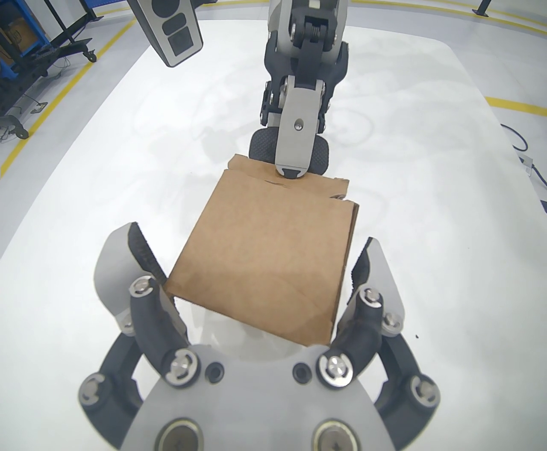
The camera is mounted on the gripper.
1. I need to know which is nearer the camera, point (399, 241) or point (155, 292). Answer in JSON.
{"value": "point (155, 292)"}
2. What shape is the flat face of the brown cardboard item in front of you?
It is roughly square.
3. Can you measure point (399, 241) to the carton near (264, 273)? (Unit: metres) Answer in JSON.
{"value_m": 0.157}
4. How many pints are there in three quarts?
There are six pints in three quarts.
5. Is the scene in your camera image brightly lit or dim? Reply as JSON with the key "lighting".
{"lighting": "bright"}
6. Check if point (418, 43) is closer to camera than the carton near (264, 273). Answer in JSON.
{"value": false}
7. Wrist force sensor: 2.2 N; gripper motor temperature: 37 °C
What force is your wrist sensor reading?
2.2 N
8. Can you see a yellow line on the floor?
Yes, there is.
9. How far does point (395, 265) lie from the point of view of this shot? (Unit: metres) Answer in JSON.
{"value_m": 0.181}
